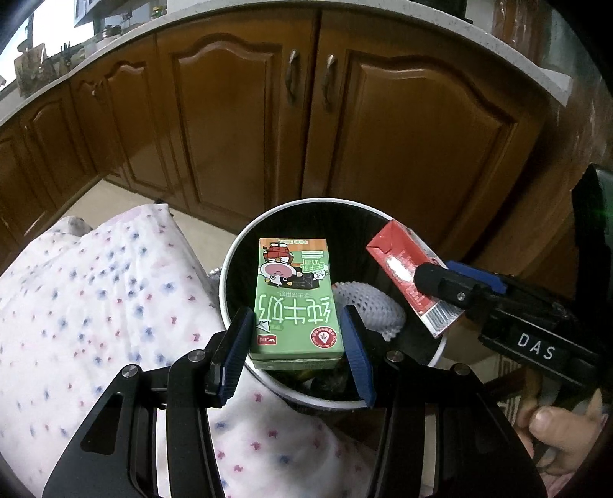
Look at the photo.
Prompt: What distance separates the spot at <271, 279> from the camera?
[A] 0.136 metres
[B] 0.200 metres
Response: A

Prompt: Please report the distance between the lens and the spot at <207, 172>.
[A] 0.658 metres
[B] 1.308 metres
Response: A

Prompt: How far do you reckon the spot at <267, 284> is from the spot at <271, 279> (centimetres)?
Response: 0.4 centimetres

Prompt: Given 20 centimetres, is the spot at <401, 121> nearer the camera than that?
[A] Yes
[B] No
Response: B

